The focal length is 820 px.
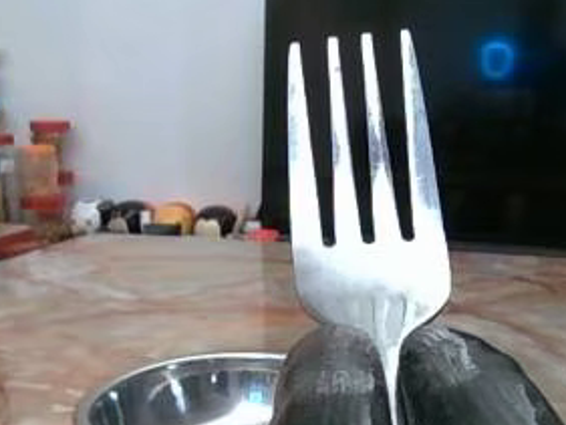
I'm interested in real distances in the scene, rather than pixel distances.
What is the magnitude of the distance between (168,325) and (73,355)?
12.2cm

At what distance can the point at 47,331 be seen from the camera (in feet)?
2.37

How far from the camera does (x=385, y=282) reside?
0.364ft

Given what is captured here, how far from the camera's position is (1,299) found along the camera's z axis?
0.84m

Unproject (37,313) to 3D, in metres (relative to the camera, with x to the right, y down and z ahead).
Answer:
(-0.241, 0.099, 0.791)

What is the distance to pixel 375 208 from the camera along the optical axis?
0.12 metres

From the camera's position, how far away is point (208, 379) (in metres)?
0.48

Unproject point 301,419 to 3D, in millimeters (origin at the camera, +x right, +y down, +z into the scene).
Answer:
(2, 19, 71)

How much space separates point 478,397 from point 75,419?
367mm

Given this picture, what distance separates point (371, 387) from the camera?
0.251 feet

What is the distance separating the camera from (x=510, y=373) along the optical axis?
77mm

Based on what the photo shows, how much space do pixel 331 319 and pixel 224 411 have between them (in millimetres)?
380

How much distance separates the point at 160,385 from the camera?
469mm

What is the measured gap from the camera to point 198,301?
836 mm

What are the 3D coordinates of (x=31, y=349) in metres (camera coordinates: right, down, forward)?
(-0.209, 0.114, 0.664)
